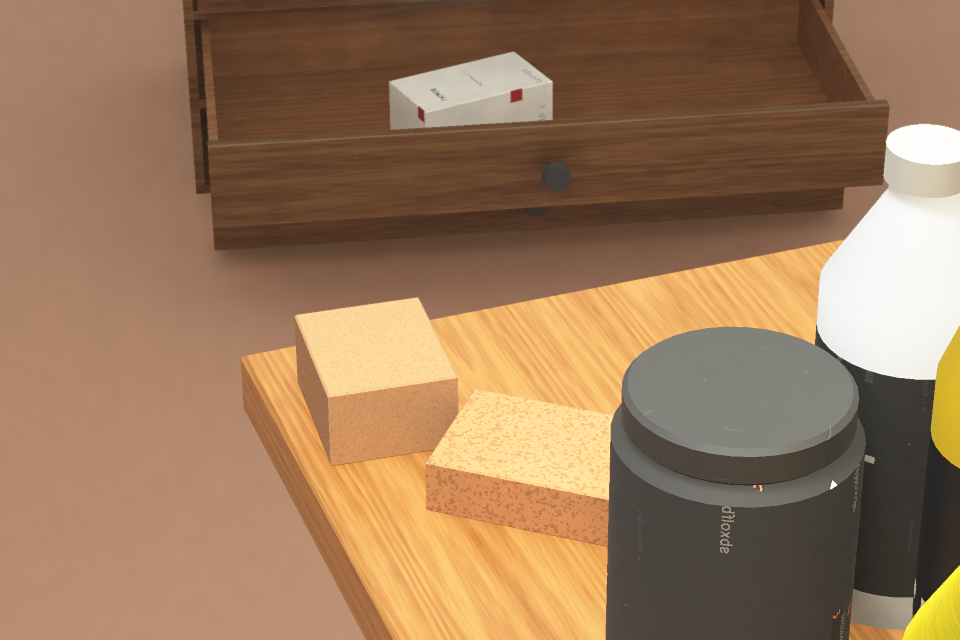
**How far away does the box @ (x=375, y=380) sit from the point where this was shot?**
41.3 inches

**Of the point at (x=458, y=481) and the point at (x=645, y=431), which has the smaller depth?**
The point at (x=645, y=431)

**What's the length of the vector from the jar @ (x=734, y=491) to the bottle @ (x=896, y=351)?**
3.3 inches

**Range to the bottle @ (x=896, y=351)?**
35.5 inches

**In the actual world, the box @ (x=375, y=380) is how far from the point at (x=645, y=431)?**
7.8 inches

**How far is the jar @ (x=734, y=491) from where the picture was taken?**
34.2 inches

